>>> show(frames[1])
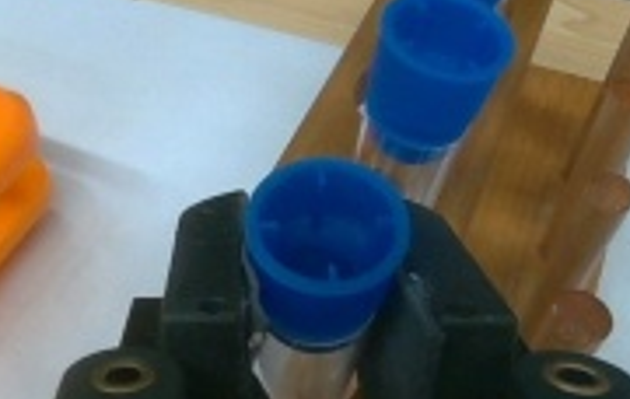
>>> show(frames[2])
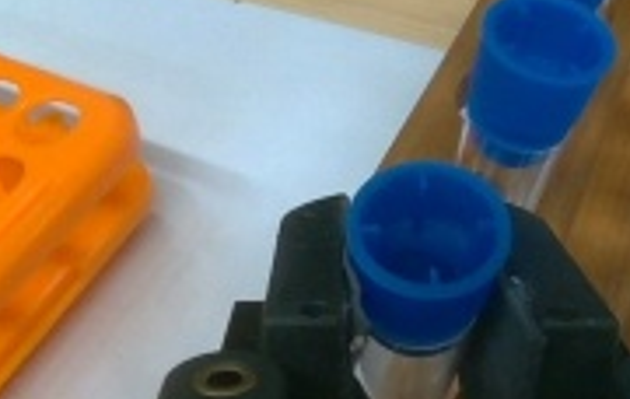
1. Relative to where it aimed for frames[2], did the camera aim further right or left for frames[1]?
right
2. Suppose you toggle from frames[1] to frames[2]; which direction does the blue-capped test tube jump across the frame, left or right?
right
